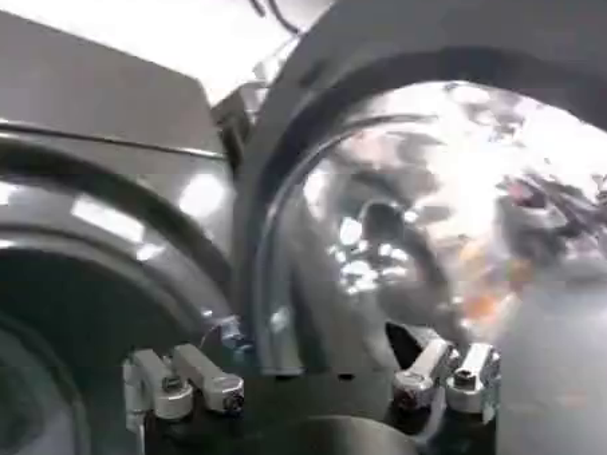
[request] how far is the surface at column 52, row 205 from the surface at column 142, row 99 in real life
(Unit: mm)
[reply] 204
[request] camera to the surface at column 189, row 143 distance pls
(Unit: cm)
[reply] 57.2
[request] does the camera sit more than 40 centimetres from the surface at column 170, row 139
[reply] yes
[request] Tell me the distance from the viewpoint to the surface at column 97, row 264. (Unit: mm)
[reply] 399
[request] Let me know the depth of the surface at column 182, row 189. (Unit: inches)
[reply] 20.7
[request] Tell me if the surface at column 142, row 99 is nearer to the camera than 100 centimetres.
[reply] yes
